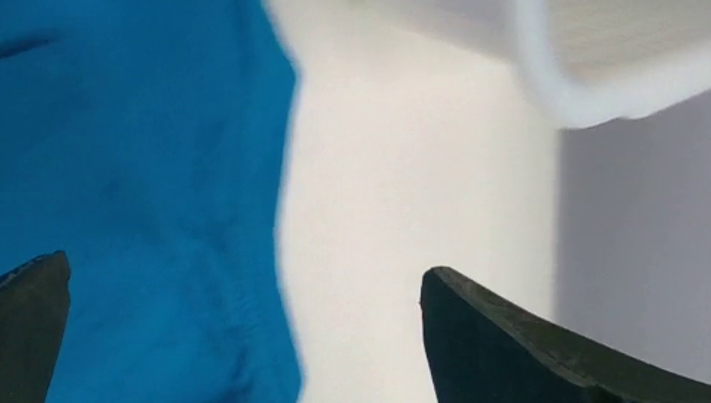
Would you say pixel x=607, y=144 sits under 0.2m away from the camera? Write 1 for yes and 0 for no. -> 0
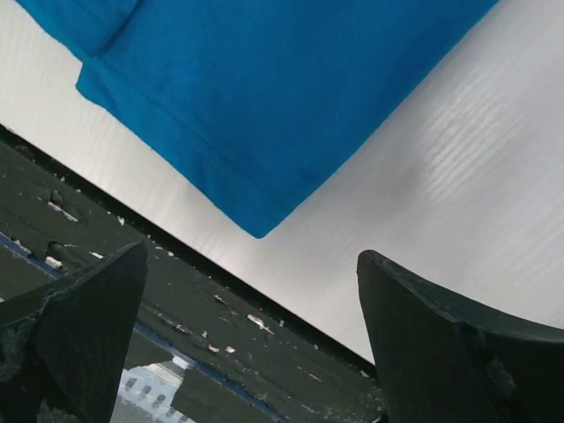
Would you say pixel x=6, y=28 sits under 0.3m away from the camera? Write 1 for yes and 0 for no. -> 1
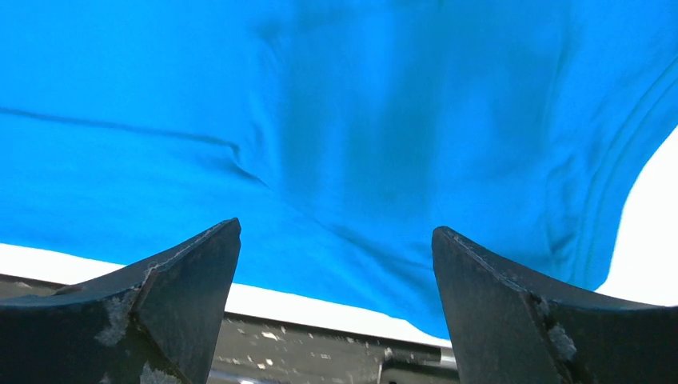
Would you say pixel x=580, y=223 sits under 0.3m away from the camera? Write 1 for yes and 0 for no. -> 1
